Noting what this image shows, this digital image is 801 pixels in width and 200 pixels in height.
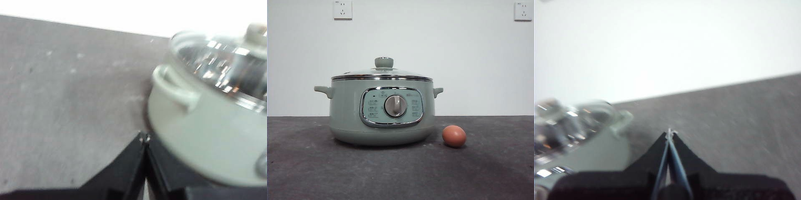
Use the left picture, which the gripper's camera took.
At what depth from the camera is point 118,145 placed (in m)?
0.38

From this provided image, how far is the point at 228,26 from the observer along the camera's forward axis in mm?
893

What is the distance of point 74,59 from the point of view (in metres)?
0.56

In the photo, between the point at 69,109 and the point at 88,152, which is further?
the point at 69,109

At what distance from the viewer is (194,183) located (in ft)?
0.27

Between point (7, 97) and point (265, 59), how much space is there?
391mm

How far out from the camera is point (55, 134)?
36.8 cm

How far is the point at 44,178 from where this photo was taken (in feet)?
1.01

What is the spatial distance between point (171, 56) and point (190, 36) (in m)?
0.09

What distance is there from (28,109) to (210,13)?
0.69 meters

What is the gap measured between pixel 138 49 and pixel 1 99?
1.261 feet

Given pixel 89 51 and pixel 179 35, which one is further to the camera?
pixel 89 51

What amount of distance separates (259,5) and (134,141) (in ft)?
3.10

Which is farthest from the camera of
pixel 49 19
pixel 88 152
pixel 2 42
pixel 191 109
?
pixel 49 19

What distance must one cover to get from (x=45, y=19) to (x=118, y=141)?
507 mm

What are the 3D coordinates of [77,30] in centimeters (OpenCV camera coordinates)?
(-15.7, -19.5, 71.0)

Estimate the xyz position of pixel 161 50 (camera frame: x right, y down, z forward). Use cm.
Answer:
(8.0, -14.5, 72.1)

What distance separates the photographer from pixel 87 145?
36.3 cm

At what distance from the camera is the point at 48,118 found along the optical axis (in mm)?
391

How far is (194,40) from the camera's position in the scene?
40.7cm

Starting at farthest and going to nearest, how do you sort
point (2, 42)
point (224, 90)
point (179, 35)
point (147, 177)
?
1. point (2, 42)
2. point (179, 35)
3. point (224, 90)
4. point (147, 177)

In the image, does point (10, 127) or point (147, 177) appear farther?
point (10, 127)

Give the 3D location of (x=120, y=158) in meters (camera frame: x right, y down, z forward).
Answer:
(-0.005, 0.023, 0.101)
